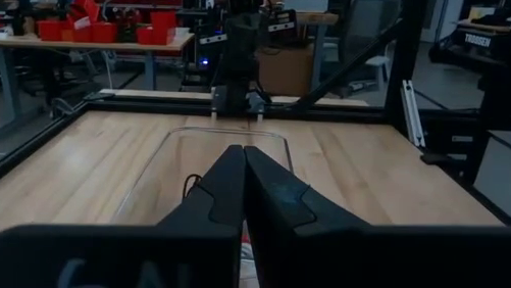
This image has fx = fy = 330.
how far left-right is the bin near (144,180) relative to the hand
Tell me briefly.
Roughly 12.6 centimetres to the left.
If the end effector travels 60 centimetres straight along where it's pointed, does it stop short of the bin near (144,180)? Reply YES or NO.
NO
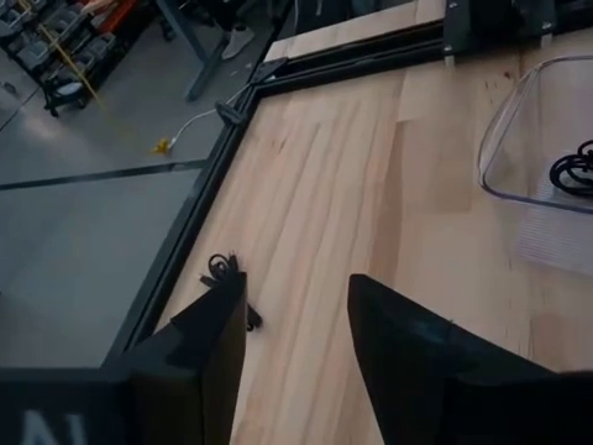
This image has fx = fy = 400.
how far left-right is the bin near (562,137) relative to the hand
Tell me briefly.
Roughly 28.6 centimetres to the right.
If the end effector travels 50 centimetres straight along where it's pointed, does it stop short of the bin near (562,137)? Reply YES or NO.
NO
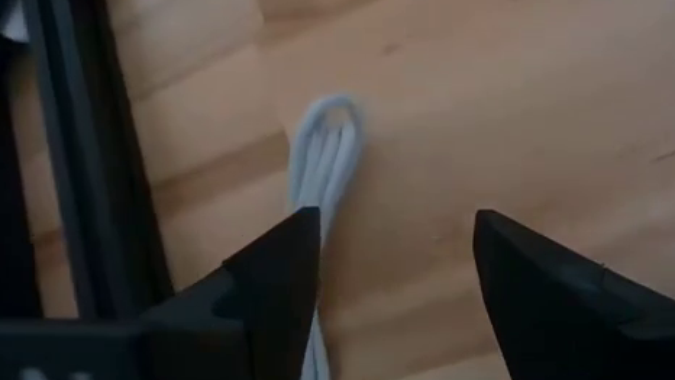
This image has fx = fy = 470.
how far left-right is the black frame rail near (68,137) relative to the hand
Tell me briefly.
Roughly 11.4 centimetres to the left.
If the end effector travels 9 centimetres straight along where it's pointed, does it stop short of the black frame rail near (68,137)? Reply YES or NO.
NO
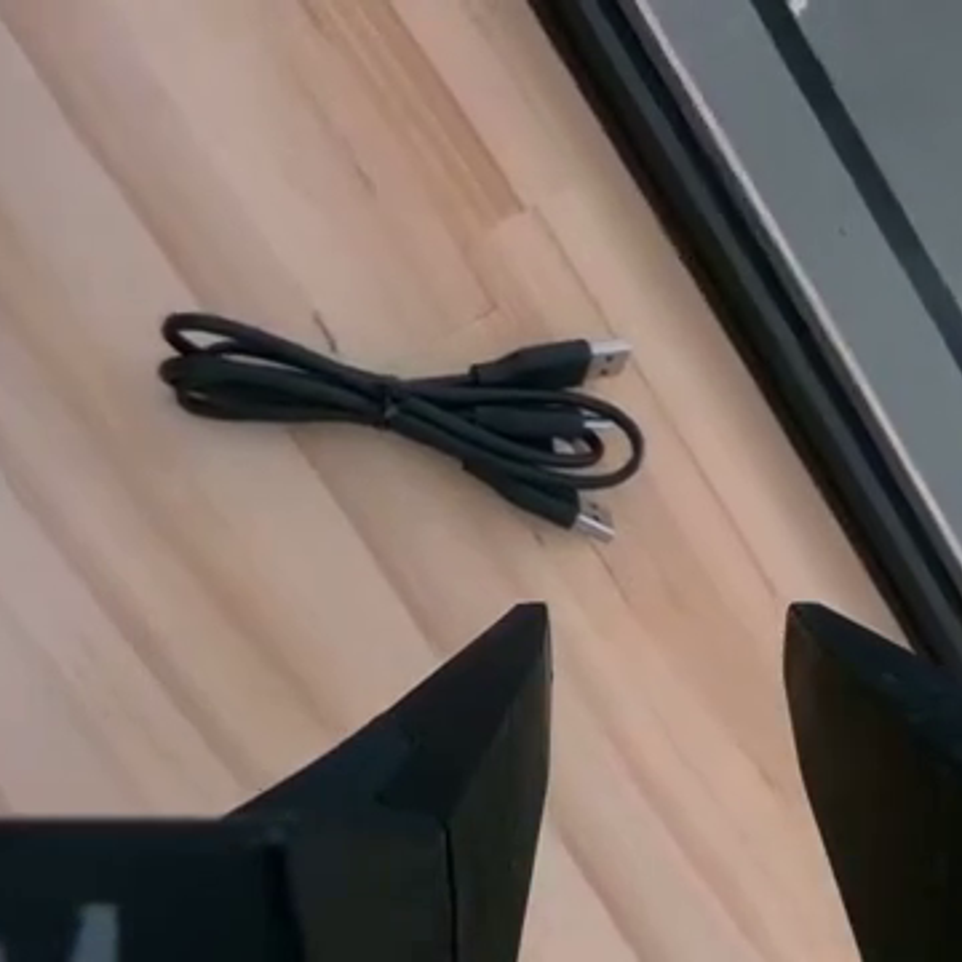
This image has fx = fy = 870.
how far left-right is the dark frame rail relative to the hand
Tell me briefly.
Roughly 4.7 centimetres to the right.
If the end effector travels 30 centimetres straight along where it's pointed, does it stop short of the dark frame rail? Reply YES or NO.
NO
